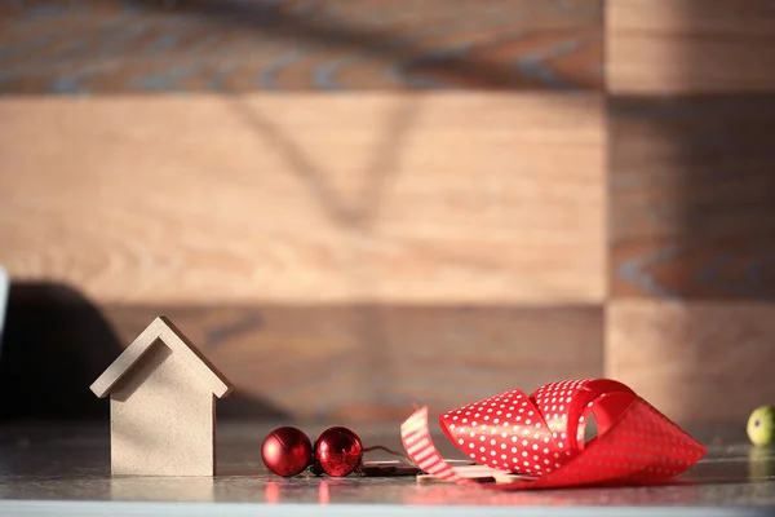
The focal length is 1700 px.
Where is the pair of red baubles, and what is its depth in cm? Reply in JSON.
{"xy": [309, 455], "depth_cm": 104.3}
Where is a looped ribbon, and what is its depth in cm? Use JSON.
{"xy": [558, 438], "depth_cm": 100.8}
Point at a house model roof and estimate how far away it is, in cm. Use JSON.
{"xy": [177, 350], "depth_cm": 102.7}
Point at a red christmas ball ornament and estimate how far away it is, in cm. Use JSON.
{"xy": [339, 451], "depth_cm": 103.5}
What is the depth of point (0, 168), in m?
1.417
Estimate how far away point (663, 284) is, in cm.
136.7
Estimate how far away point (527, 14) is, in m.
1.383
